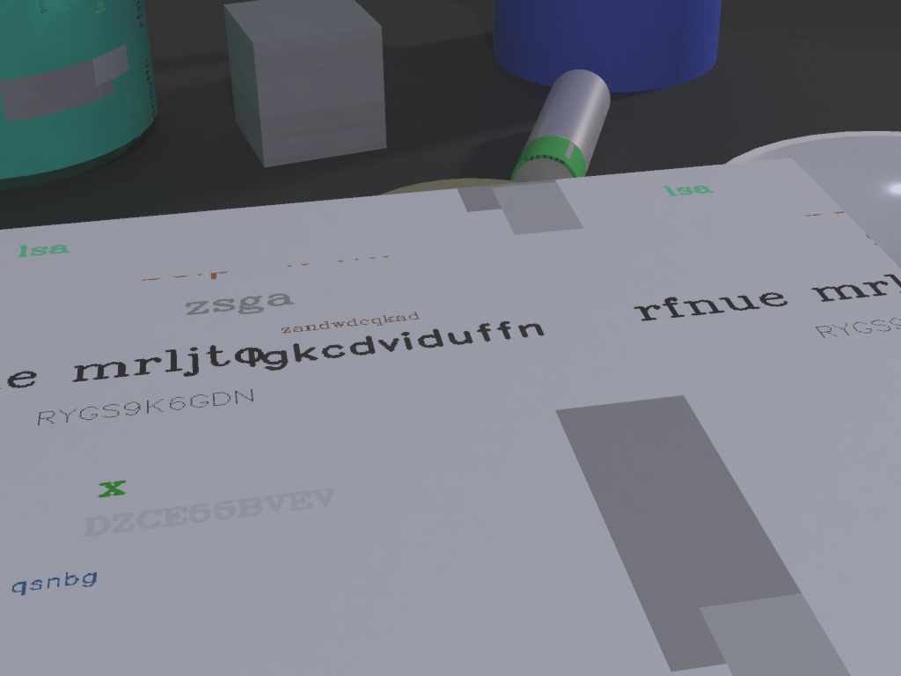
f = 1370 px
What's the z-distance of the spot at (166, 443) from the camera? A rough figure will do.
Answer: 17 cm.
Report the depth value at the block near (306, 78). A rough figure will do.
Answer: 39 cm.
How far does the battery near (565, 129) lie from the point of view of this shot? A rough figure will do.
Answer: 37 cm.
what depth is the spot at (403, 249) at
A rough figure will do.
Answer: 22 cm.
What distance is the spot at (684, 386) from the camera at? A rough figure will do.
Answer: 18 cm.
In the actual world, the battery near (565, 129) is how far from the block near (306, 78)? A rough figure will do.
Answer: 8 cm.
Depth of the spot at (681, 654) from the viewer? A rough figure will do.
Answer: 14 cm.
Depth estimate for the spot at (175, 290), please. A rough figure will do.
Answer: 21 cm.
